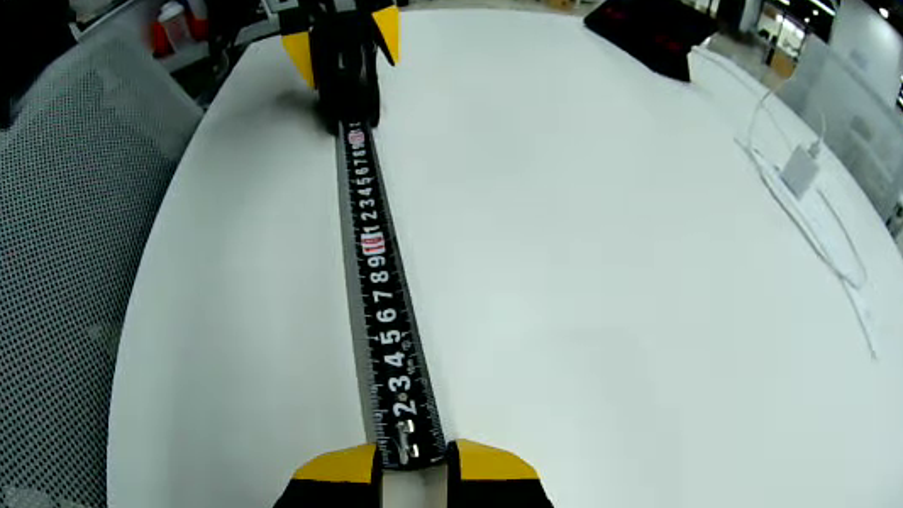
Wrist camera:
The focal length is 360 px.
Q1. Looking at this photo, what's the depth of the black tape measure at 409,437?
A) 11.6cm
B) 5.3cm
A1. A

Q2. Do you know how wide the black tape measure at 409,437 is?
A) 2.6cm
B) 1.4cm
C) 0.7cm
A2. A

